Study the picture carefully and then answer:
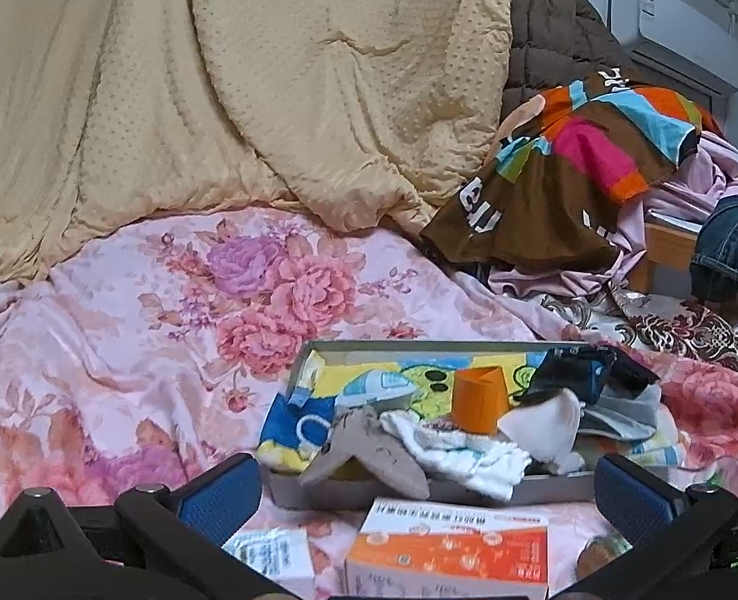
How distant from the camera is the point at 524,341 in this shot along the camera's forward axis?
0.616 metres

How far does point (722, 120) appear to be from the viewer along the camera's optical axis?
78.13 inches

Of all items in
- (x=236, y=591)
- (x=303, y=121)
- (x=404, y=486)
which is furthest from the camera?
(x=303, y=121)

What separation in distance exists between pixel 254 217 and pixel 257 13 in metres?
0.529

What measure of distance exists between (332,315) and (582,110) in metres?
0.544

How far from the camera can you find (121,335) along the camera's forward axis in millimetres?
609

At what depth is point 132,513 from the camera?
0.268 feet

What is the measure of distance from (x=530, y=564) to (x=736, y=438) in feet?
0.986

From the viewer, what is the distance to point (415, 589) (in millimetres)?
280

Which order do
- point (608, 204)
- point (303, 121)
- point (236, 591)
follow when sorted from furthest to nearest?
point (303, 121) → point (608, 204) → point (236, 591)

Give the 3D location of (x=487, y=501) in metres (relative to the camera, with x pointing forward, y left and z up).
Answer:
(0.375, -0.090, -0.158)

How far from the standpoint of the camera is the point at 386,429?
419mm

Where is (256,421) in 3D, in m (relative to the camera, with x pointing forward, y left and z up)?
(0.512, 0.117, -0.123)

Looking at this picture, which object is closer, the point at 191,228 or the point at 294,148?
the point at 191,228

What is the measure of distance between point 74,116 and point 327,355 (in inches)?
28.18

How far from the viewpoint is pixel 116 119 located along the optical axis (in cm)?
82.9

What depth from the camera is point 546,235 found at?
0.744 metres

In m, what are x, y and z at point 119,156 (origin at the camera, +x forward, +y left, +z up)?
(0.815, 0.446, 0.256)

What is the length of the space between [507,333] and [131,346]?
495 mm

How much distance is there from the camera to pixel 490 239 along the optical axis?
82.8 centimetres

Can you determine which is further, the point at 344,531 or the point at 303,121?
the point at 303,121

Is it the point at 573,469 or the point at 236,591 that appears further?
the point at 573,469

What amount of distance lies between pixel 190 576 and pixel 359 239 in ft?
2.698
